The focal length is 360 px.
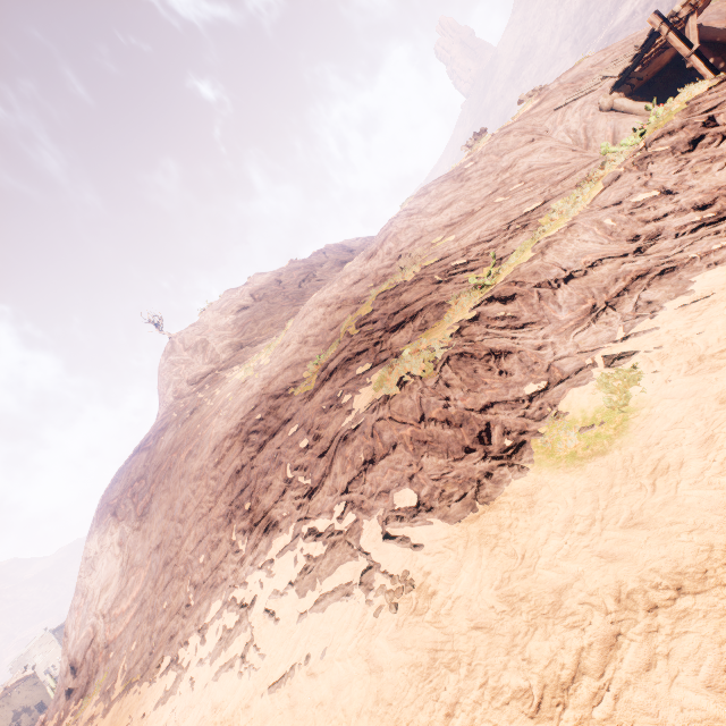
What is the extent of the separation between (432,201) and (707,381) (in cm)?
1373

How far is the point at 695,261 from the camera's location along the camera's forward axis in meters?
5.18

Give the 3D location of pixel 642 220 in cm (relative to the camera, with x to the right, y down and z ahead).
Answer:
(481, -245, 625)

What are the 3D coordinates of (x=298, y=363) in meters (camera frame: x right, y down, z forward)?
(-2.59, 0.02, 14.70)

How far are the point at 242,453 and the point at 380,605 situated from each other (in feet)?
32.4

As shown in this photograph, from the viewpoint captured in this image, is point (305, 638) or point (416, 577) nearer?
point (416, 577)

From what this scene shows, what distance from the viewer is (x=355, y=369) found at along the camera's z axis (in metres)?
10.0

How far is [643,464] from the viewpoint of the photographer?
352cm

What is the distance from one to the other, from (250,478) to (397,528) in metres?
7.62

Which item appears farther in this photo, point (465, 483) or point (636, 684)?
point (465, 483)

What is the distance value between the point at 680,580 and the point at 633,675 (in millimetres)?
695

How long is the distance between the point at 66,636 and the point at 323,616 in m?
25.6

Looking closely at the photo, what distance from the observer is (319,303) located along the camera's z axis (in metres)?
16.4

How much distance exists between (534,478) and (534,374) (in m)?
1.84

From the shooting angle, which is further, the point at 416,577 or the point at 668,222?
the point at 668,222

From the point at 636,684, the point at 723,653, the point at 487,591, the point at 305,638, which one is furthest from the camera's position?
the point at 305,638

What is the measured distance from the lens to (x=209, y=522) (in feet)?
42.4

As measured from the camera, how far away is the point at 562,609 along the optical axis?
2906mm

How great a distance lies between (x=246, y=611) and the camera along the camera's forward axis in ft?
23.7

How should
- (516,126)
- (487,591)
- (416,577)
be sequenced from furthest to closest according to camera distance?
(516,126) → (416,577) → (487,591)

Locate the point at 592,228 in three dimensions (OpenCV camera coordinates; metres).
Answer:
(4.26, -2.49, 6.73)

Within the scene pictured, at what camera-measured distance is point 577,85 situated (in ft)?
51.3

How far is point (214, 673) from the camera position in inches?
263
